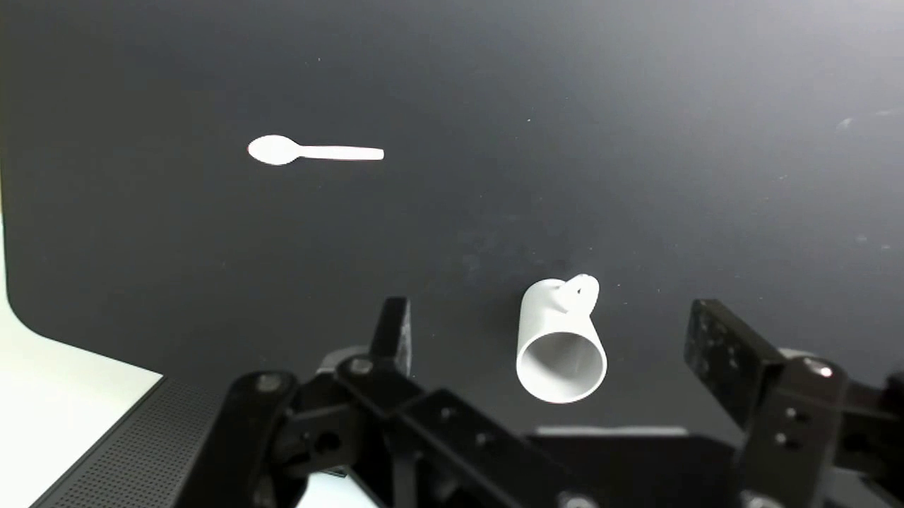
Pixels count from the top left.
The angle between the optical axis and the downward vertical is 23 deg.
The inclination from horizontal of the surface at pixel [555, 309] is 86 deg.
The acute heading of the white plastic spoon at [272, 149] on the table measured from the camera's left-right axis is 1 deg.
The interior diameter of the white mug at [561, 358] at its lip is 7.6 cm.
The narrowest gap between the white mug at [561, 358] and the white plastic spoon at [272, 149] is 21.8 cm.
